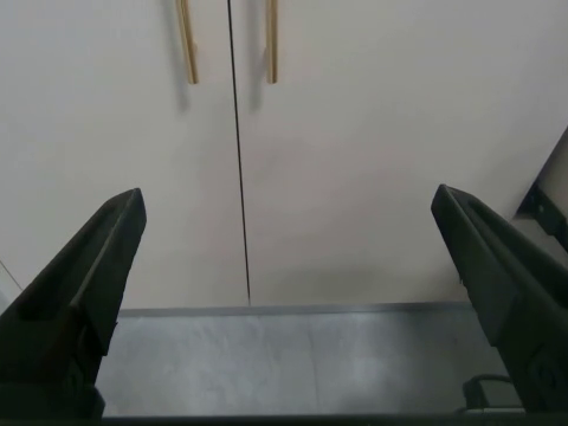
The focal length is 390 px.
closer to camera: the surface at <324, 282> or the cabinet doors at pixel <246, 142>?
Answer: The cabinet doors at pixel <246, 142>
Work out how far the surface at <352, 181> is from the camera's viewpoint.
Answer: Around 0.533 m
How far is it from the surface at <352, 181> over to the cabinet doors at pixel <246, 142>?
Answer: Around 0.156 m
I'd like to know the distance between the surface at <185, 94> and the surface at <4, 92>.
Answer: Around 0.192 m
